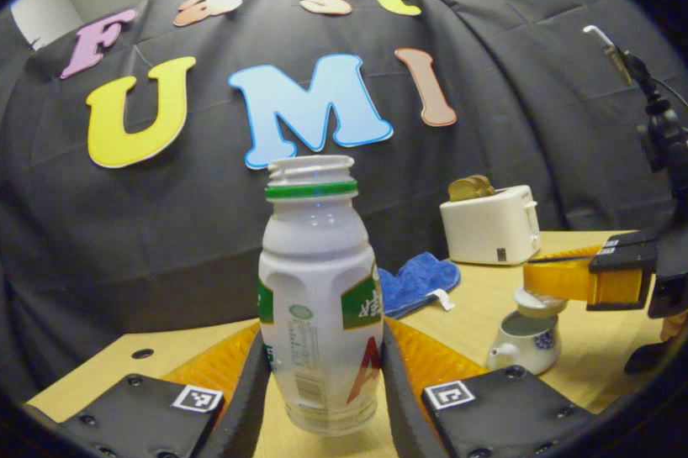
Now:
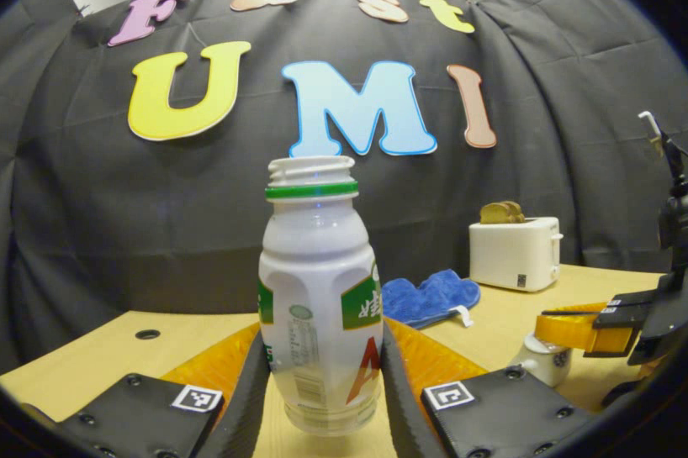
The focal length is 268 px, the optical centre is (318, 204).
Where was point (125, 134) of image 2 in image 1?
[89, 165]
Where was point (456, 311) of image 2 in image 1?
[434, 295]
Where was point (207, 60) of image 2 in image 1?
[154, 81]
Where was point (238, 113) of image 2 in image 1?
[191, 129]
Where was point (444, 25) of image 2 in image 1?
[389, 11]
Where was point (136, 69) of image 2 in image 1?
[89, 99]
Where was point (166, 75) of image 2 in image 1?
[118, 101]
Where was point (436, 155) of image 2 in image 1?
[393, 140]
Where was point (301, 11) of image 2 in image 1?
[243, 17]
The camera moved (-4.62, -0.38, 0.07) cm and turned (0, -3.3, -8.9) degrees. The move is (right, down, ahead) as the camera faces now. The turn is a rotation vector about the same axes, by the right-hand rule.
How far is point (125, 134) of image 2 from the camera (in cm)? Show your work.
In image 1: (89, 165)
Lens distortion: too large to triangulate
Estimated depth ~ 54.3 cm
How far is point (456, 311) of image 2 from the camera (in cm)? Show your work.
In image 1: (434, 295)
Lens distortion: too large to triangulate
Estimated depth ~ 38.0 cm
